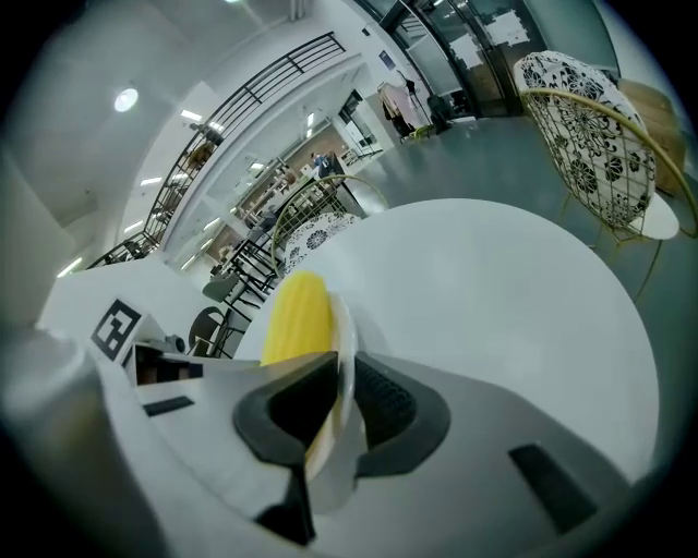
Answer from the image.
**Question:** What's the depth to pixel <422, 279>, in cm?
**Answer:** 14.7 centimeters

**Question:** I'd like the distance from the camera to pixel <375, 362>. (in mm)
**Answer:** 87 millimeters

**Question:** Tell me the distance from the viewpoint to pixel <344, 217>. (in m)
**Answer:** 0.714 meters

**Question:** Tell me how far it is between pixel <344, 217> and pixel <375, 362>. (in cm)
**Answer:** 69.8 centimeters

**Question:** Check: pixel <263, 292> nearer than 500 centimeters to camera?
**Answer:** Yes

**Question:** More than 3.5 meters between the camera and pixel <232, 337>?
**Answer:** No

